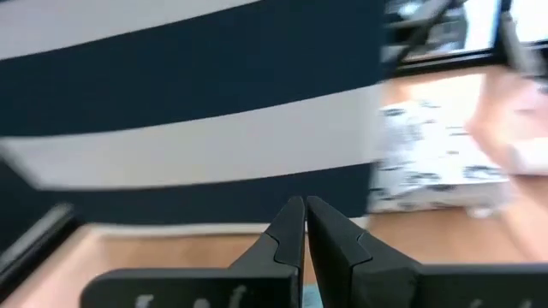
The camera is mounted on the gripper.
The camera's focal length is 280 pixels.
- Measure how far the spot at x=127, y=249 and the spot at x=461, y=98 are from each other. (Unit: centimetres)
- 57.2 centimetres
- Which lies at a shorter distance from the camera: the spot at x=104, y=60 or the spot at x=159, y=193?
- the spot at x=104, y=60
- Tell me the distance between the spot at x=139, y=258 and the spot at x=505, y=48. (Unit: centimetres)
- 76.7 centimetres
- Who's closer to the camera, the spot at x=139, y=258 or the spot at x=51, y=91?
- the spot at x=51, y=91
- If I drew a straight line from the spot at x=51, y=91 to the spot at x=104, y=60, how long would it be? (Unit: centimetres)
- 5.8 centimetres
- The spot at x=461, y=98: more than 30 centimetres from the lens or not? (Y/N)
- Y
